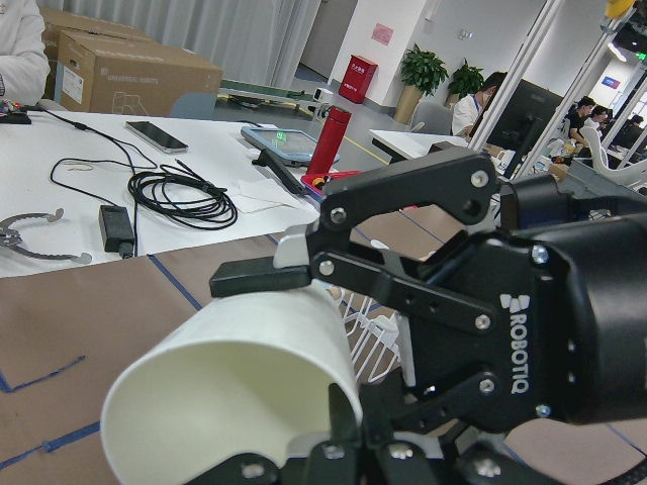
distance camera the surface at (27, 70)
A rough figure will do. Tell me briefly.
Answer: Relative to the camera, the surface at (27, 70) sits at a depth of 131 cm.
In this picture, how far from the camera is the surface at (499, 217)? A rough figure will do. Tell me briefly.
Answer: The depth of the surface at (499, 217) is 21 cm.
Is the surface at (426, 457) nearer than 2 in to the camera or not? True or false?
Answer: false
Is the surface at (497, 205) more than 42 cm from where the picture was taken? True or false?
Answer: false
